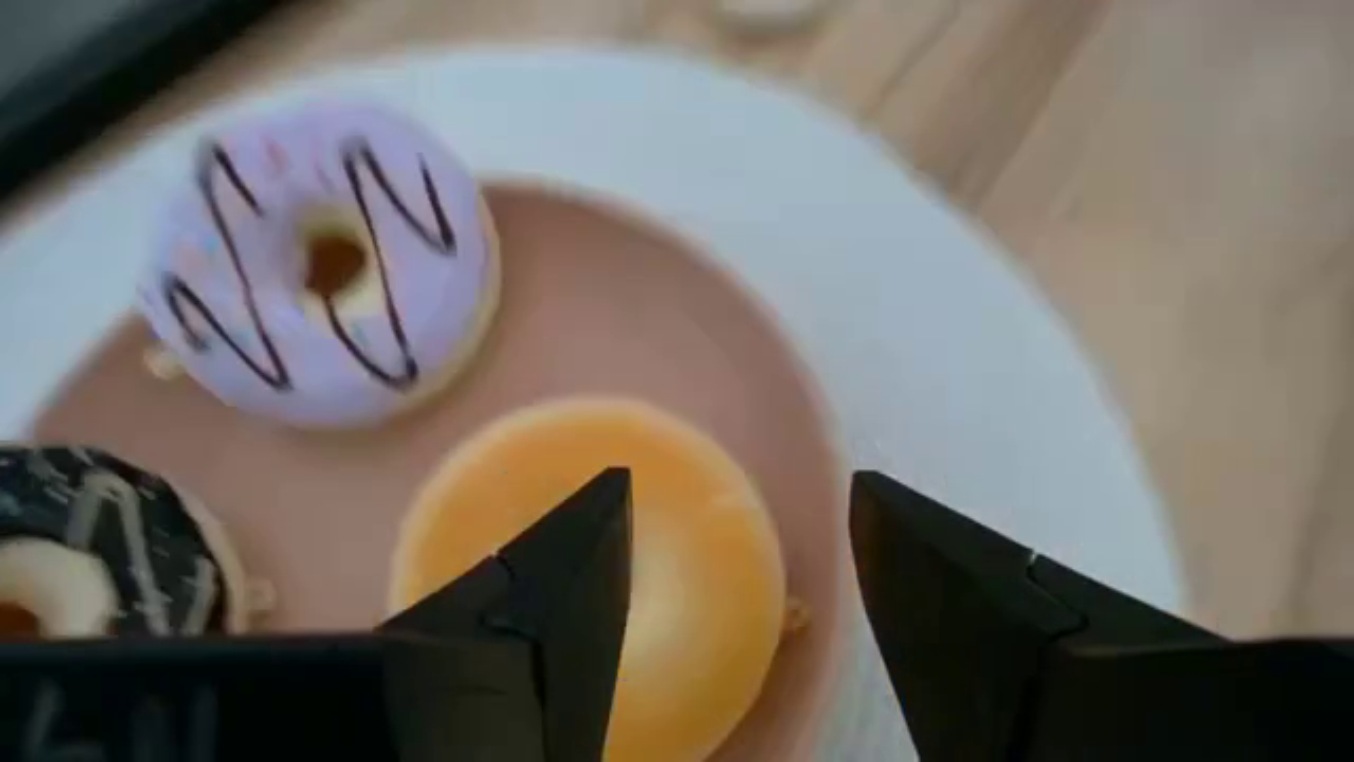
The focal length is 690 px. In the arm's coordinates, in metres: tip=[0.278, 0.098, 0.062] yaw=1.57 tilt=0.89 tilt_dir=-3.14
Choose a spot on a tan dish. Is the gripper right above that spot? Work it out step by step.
Tan dish: at (635, 318)
Where the gripper would land: (732, 571)
Offset right in the image ≈ -0.024 m
Offset up in the image ≈ 0.075 m
Image right, in the arm's axes = (cos(yaw), sin(yaw)) = (cos(1.57), sin(1.57)) = (0.001, 1.000)
Image up, in the arm's axes = (-sin(yaw), cos(yaw)) = (-1.000, 0.001)
Move = offset right × image right + offset up × image up = -0.024 × (0.001, 1.000) + 0.075 × (-1.000, 0.001) = (-0.075, -0.024) m
Goal = tip + move = (0.278, 0.098) + (-0.075, -0.024) = (0.203, 0.074) m
Length of the move = √((-0.075)² + (-0.024)²) = 0.079 m
Lined up (within 0.02 m)? 0.079 ≥ 0.02, so no
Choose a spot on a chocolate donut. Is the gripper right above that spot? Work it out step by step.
Chocolate donut: at (85, 553)
Where the gripper would land: (732, 571)
Offset right in the image ≈ -0.133 m
Offset up in the image ≈ 0.002 m
Image right, in the arm's axes = (cos(yaw), sin(yaw)) = (cos(1.57), sin(1.57)) = (0.001, 1.000)
Image up, in the arm's axes = (-sin(yaw), cos(yaw)) = (-1.000, 0.001)
Move = offset right × image right + offset up × image up = -0.133 × (0.001, 1.000) + 0.002 × (-1.000, 0.001) = (-0.002, -0.133) m
Goal = tip + move = (0.278, 0.098) + (-0.002, -0.133) = (0.276, -0.035) m
Length of the move = √((-0.002)² + (-0.133)²) = 0.133 m
Lined up (within 0.02 m)? 0.133 ≥ 0.02, so no
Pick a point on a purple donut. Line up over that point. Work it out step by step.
Purple donut: at (322, 250)
Where the gripper would land: (732, 571)
Offset right in the image ≈ -0.103 m
Offset up in the image ≈ 0.079 m
Image right, in the arm's axes = (cos(yaw), sin(yaw)) = (cos(1.57), sin(1.57)) = (0.001, 1.000)
Image up, in the arm's axes = (-sin(yaw), cos(yaw)) = (-1.000, 0.001)
Move = offset right × image right + offset up × image up = -0.103 × (0.001, 1.000) + 0.079 × (-1.000, 0.001) = (-0.079, -0.103) m
Goal = tip + move = (0.278, 0.098) + (-0.079, -0.103) = (0.199, -0.005) m
Length of the move = √((-0.079)² + (-0.103)²) = 0.130 m
Already lined up (within 0.02 m)? 0.130 ≥ 0.02, so no
